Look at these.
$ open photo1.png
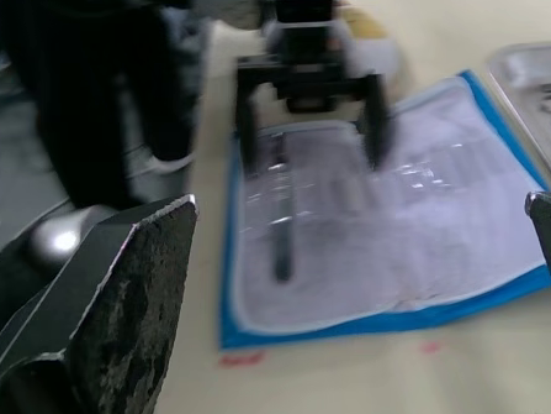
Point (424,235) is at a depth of 26.5 cm.
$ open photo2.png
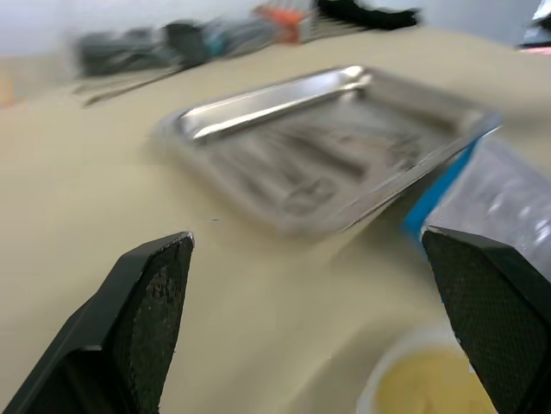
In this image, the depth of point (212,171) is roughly 24.6 cm.
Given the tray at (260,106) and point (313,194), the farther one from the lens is the tray at (260,106).
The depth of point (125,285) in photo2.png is 6.5 cm.
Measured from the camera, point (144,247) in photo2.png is 8.1 cm away.
